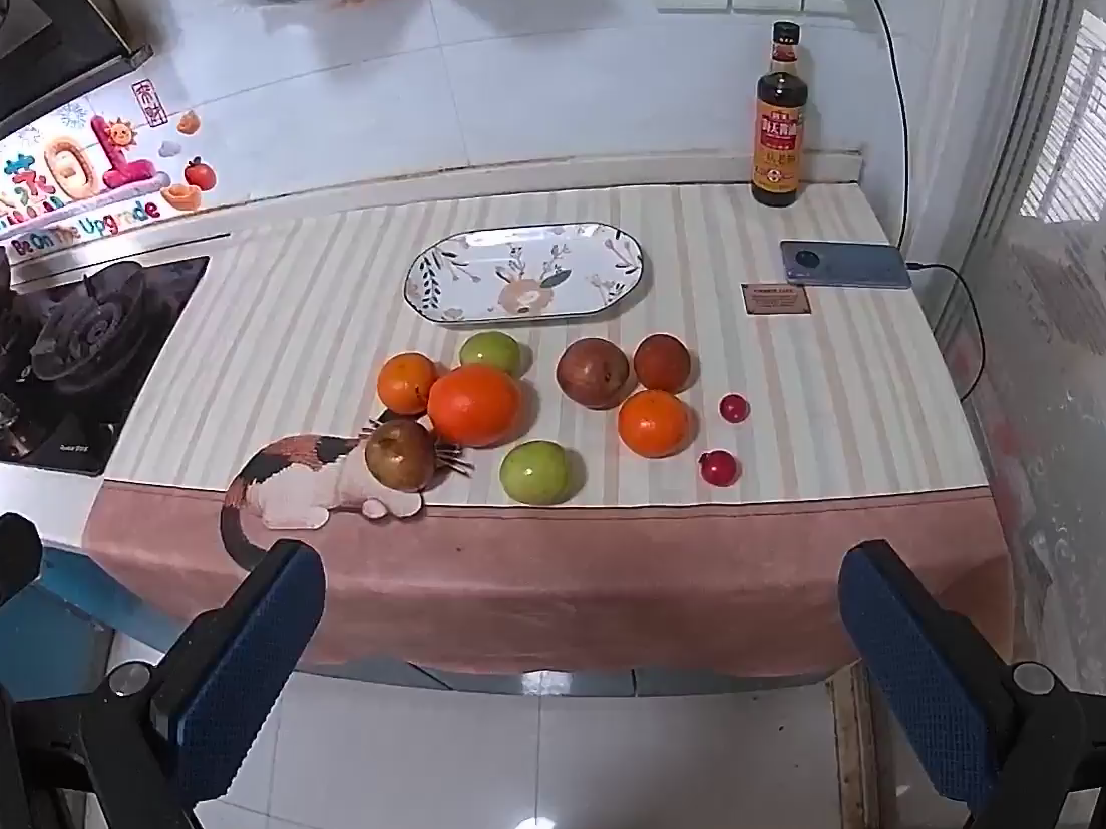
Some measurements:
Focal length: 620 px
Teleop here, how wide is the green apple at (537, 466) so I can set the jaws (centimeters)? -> 5.9 cm.
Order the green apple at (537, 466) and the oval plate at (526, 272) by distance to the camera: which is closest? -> The green apple.
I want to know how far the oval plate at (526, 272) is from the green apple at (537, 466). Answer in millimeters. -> 289 mm.
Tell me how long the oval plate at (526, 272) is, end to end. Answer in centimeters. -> 27.8 cm.
